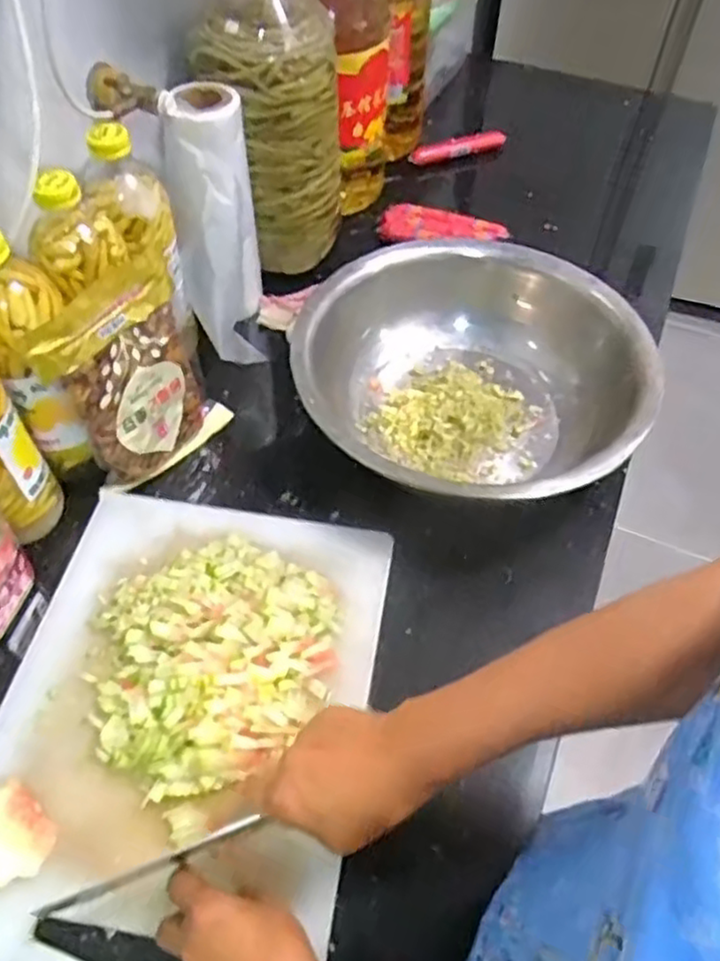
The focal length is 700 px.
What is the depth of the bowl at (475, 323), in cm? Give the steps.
Edge pixels: (291, 368), (664, 370)
True size ~ 40.2 cm
Apparent size = sqrt((664 - 291)**2 + (370 - 368)**2) = 373 px
Depth = focal length * true size / apparent size = 700 * 40.2 / 373 = 75.4 cm
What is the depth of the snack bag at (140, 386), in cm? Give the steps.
Edge pixels: (82, 291), (193, 452)
True size ~ 18.9 cm
Apparent size = sqrt((193 - 82)**2 + (452 - 291)**2) = 196 px
Depth = focal length * true size / apparent size = 700 * 18.9 / 196 = 67.5 cm
